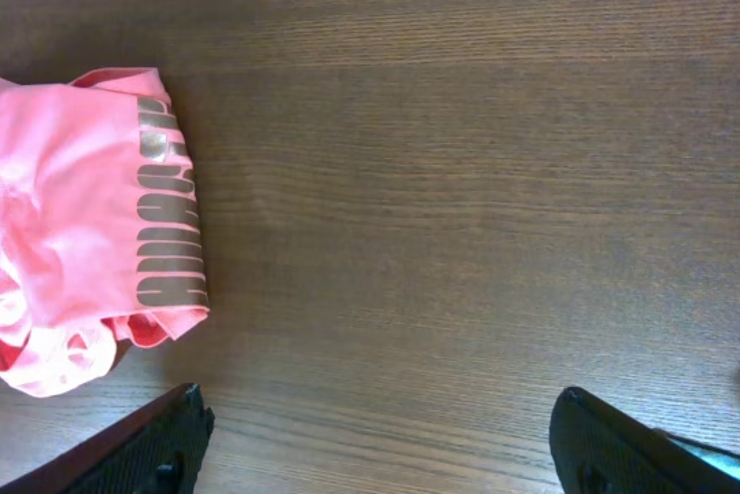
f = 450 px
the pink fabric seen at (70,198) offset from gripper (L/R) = 20.3 cm left
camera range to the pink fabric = 28.9 cm
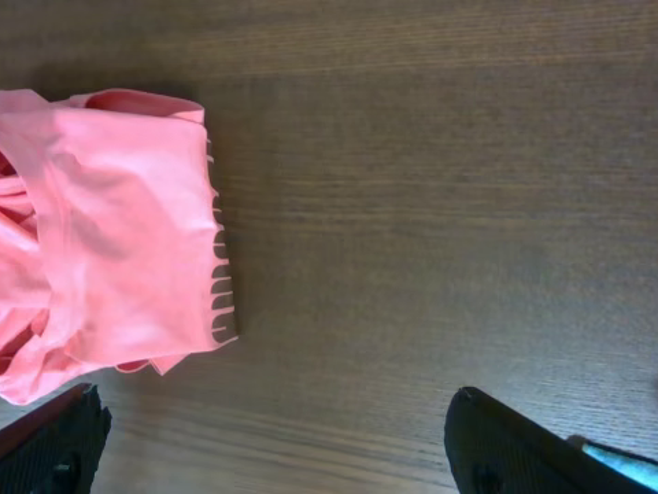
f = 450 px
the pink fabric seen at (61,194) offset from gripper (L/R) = 12.9 cm left
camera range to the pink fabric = 26.6 cm
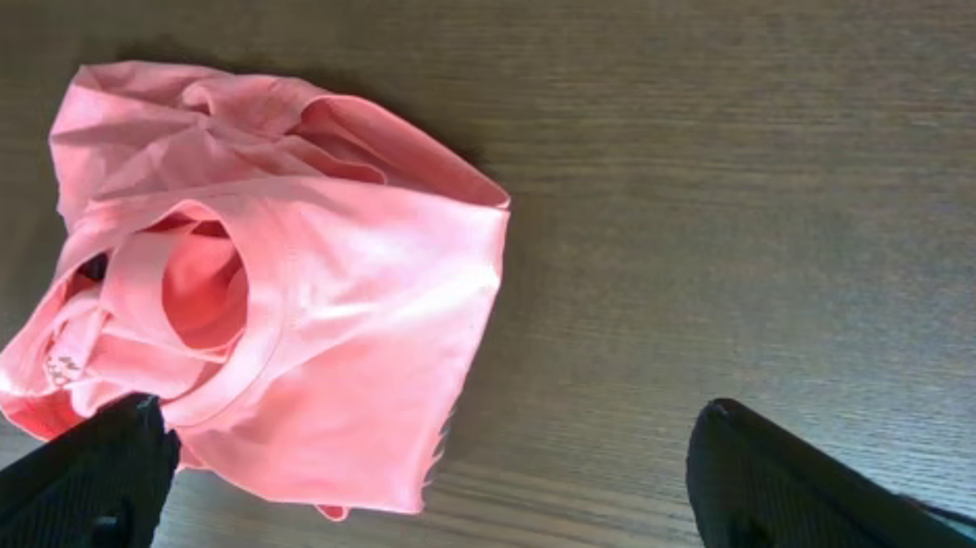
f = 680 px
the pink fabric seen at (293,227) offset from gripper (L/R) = 5.1 cm left
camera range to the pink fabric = 25.1 cm
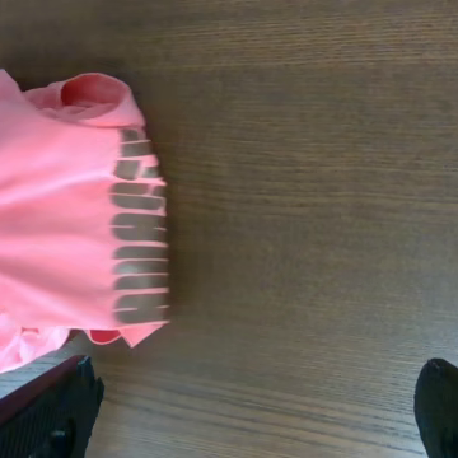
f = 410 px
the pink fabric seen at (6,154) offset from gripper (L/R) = 15.1 cm left
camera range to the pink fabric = 24.7 cm
